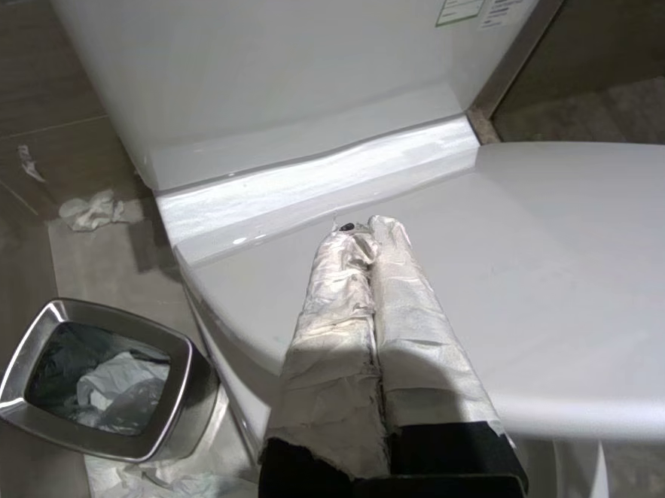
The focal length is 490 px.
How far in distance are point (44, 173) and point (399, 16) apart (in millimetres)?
681

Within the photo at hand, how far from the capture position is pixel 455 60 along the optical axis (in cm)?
53.4

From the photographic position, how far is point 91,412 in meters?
0.692

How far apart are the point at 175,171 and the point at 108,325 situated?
0.265 m

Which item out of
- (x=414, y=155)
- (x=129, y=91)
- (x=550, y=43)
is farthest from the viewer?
(x=550, y=43)

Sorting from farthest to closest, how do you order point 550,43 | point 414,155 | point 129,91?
point 550,43, point 414,155, point 129,91

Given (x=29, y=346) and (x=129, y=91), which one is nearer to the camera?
(x=129, y=91)

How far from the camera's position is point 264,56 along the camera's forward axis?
1.408 feet

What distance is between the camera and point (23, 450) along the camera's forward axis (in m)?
0.667

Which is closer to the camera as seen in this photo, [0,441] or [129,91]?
[129,91]

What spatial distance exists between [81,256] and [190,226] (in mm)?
552

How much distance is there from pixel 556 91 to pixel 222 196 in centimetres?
65.9

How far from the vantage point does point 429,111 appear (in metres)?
0.607

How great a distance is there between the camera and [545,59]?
0.871 meters

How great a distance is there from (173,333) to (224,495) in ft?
1.183

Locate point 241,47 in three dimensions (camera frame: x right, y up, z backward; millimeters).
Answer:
(-76, 169, -411)

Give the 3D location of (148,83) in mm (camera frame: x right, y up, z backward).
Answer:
(-153, 139, -406)

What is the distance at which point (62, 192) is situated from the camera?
888 mm

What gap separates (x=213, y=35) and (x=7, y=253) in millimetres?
661

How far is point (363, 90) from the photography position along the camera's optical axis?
525mm

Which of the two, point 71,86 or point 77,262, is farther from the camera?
point 77,262

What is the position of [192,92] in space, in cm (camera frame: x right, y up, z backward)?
(-12.5, 14.0, -43.7)

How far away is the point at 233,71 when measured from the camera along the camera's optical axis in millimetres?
432
